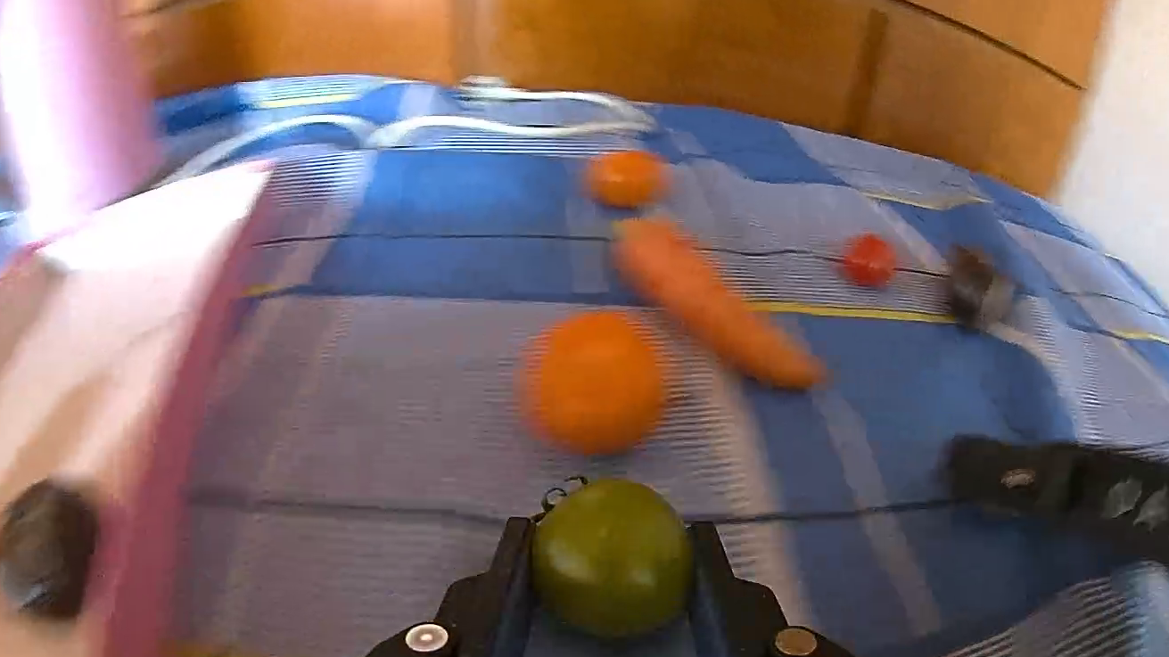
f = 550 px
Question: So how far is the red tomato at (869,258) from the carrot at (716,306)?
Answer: 11.0 cm

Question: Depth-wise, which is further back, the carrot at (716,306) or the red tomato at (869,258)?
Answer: The red tomato

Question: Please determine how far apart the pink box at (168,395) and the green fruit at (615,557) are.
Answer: 13.0 cm

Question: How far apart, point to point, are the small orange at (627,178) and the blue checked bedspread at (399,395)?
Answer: 17.7 cm

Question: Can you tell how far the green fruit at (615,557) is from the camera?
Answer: 9.9 cm

